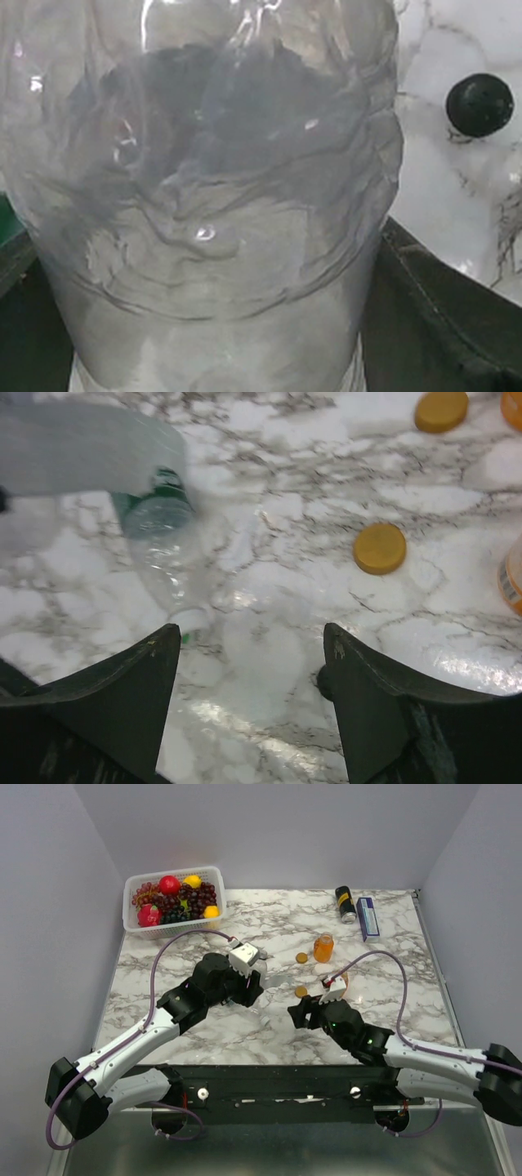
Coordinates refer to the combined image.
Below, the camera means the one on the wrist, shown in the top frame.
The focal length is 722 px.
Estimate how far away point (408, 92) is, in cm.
35.0
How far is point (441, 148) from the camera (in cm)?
34.6
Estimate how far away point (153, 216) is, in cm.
8.0
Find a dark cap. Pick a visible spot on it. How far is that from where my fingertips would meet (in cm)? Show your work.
Where the fingertips would meet: pixel (220, 221), depth ≈ 14.9 cm
Dark cap: pixel (480, 103), depth ≈ 34.1 cm
Forward = object depth − fingertip depth = 34.1 − 14.9 = 19.2 cm
Right of the fingertips ≈ 11.5 cm
Down from the fingertips ≈ -3.1 cm
Distance = √(forward² + right² + down²) = √(19.2² + 11.5² + (-3.1)²) = 22.6 cm
